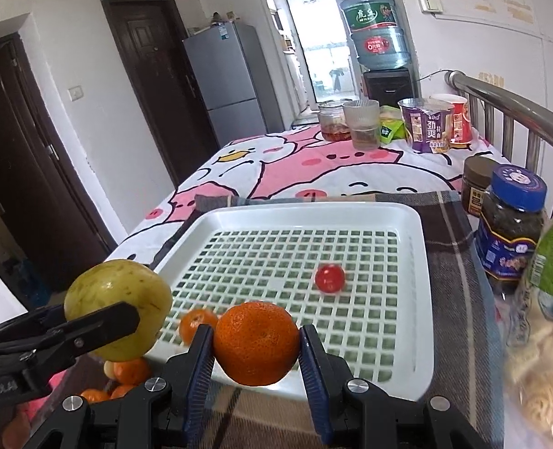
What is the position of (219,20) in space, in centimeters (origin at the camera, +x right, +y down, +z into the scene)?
(-49.8, -203.2, 218.8)

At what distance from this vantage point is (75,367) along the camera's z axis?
25.9 cm

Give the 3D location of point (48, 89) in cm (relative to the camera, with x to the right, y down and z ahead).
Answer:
(-133.3, -88.8, 113.3)

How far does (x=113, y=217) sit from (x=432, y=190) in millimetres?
1808

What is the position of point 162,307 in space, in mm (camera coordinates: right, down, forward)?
(-69, 49, 154)

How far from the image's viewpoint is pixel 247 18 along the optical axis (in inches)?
90.69

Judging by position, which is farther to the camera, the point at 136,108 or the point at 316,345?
the point at 136,108

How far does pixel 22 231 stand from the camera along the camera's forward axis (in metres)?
1.51

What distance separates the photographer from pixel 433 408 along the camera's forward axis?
0.06 m

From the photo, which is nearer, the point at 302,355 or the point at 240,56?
the point at 302,355

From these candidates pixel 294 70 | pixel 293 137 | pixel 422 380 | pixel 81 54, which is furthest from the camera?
pixel 294 70

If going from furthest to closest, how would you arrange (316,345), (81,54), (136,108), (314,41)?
(314,41)
(136,108)
(81,54)
(316,345)

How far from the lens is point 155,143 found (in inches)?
75.79

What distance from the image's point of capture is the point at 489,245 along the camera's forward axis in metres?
0.22

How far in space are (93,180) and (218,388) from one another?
173.0 centimetres

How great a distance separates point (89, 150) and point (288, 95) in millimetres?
2107

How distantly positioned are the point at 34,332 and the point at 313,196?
44.5 cm

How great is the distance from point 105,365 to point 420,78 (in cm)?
131.3

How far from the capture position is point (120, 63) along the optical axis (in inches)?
61.06

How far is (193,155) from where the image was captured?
237.5cm

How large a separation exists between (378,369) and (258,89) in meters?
2.51

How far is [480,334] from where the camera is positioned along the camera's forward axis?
0.19 metres

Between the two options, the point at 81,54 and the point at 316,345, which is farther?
the point at 81,54
